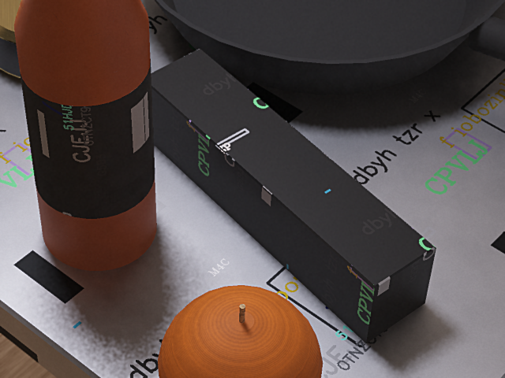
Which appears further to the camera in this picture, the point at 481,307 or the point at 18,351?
the point at 18,351

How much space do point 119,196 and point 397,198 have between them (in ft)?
0.53

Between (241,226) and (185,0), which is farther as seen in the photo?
(185,0)

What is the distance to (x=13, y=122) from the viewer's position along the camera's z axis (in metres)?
0.73

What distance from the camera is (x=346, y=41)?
781mm

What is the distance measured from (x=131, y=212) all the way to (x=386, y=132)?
172 mm

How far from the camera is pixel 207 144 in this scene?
2.186 feet

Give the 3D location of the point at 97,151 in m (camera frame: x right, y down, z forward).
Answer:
(-0.072, -0.017, 0.595)

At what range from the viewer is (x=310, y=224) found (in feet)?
2.05

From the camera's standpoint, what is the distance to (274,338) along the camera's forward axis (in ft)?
1.80

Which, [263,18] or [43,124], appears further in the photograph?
[263,18]

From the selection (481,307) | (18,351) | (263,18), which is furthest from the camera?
(18,351)

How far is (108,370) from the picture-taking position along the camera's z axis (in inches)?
24.24

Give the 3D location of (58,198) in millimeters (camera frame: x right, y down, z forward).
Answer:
(-94, 5, 623)

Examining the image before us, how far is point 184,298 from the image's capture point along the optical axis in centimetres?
64.7

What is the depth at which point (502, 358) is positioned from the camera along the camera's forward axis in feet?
2.06

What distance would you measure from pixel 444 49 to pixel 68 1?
0.27m

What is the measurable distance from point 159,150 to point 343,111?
11.0 centimetres

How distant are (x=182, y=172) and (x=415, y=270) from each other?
0.15 metres

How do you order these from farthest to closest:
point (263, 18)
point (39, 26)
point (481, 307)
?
point (263, 18) → point (481, 307) → point (39, 26)

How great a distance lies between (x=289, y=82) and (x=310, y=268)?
0.14 m

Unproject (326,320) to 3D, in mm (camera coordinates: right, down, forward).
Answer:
(37, 66, 640)

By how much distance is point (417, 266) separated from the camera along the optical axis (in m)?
0.62
